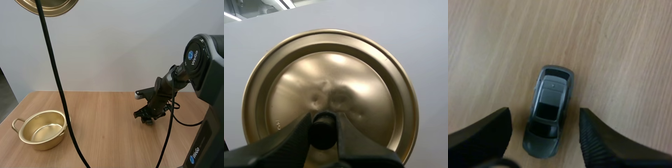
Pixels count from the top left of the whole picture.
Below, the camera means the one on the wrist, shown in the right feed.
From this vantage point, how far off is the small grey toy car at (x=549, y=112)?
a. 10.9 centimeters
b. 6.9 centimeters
a. 10.9 centimeters

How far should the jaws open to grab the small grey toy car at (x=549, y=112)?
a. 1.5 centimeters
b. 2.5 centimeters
b. 2.5 centimeters

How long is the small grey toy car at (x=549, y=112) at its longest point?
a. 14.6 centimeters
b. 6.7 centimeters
b. 6.7 centimeters

